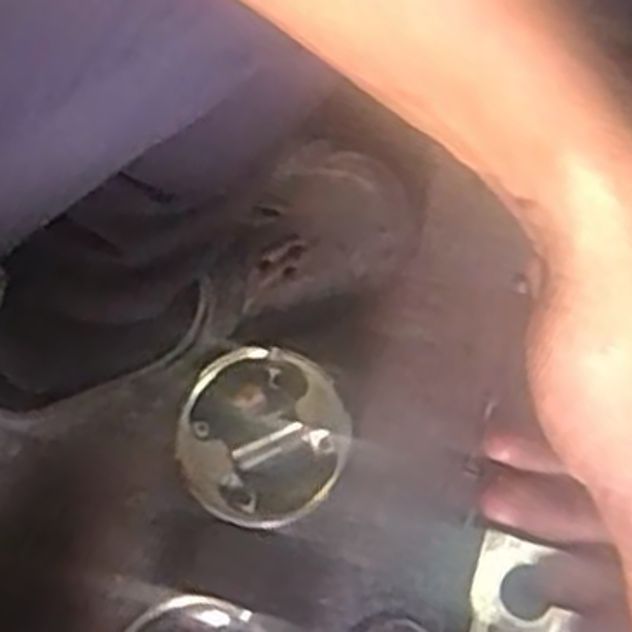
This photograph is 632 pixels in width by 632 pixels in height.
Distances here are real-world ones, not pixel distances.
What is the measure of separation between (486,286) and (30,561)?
30.6 cm

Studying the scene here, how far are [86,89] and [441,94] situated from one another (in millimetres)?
147

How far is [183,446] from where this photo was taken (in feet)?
1.989

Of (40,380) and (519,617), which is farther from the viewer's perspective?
(40,380)

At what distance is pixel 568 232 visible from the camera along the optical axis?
272 millimetres

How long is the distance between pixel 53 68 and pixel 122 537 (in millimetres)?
365

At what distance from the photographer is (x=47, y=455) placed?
2.265 feet

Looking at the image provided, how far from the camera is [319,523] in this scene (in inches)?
26.59

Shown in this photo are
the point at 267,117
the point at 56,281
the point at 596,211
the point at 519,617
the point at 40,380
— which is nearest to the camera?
the point at 596,211

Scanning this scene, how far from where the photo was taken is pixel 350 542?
0.670 m

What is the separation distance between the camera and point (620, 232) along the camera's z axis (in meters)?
0.265

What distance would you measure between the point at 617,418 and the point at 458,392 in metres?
0.413

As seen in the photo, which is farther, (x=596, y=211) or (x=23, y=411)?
(x=23, y=411)

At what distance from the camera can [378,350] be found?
0.694 m

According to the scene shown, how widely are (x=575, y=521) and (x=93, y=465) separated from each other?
414 millimetres

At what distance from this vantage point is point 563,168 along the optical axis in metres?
0.268

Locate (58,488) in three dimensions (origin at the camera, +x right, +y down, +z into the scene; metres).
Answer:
(-0.148, 0.099, 0.688)

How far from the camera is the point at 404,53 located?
282mm

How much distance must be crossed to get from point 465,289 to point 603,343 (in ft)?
1.392

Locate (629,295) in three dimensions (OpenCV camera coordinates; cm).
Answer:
(7.1, -0.5, 26.3)

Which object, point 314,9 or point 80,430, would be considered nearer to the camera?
point 314,9

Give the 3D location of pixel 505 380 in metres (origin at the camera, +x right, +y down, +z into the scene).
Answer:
(0.110, 0.037, 0.674)

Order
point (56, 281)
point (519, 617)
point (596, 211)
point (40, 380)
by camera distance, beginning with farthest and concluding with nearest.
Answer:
point (40, 380)
point (56, 281)
point (519, 617)
point (596, 211)
